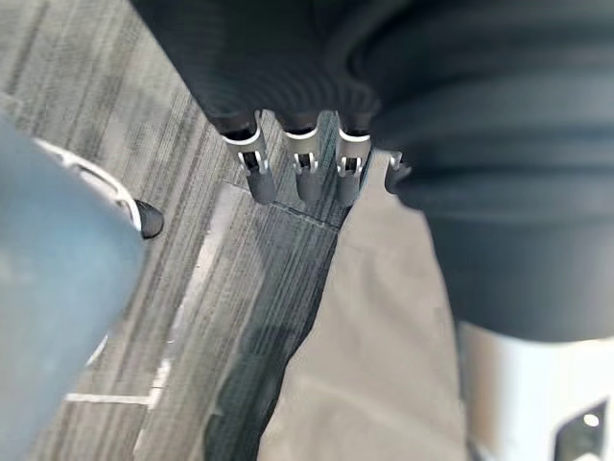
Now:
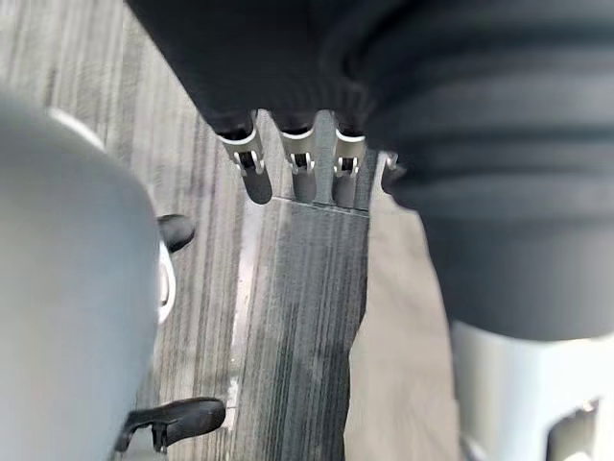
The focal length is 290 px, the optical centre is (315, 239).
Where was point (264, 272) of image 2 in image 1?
[224, 263]
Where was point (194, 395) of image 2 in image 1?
[121, 369]
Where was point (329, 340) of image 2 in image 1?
[271, 339]
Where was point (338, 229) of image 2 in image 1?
[306, 238]
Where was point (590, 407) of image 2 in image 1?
on the gripper
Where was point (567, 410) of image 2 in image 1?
on the gripper
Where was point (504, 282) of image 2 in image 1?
on the gripper
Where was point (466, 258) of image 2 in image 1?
on the gripper
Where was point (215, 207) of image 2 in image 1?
[189, 189]
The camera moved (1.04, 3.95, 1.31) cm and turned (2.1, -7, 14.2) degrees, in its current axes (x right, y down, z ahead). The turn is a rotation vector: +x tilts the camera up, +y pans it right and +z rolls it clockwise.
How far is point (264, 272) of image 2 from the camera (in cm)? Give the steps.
Match in image 1: (224, 263)
Lens distortion: small
Without the rotation = (224, 263) rotated by (-2.1, 7, -14.2) degrees = (271, 290)
Disparity in y = 290 - 272 = 18 px
Pixels from centre = 290 - 239 = 51 px
Depth = (focal length * move down - pixels from centre * move ahead) / disparity = (290 * 3.95 - 51 * 1.31) / 18 = (1145.5 - 66.81) / 18 = 1078.69 / 18 = 59.9 cm
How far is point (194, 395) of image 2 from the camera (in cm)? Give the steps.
Match in image 1: (121, 369)
Lens distortion: small
Without the rotation = (121, 369) rotated by (-2.1, 7, -14.2) degrees = (201, 411)
Disparity in y = 411 - 395 = 16 px
Pixels from centre = 411 - 239 = 172 px
Depth = (focal length * move down - pixels from centre * move ahead) / disparity = (290 * 3.95 - 172 * 1.31) / 16 = (1145.5 - 225.32) / 16 = 920.18 / 16 = 57.5 cm
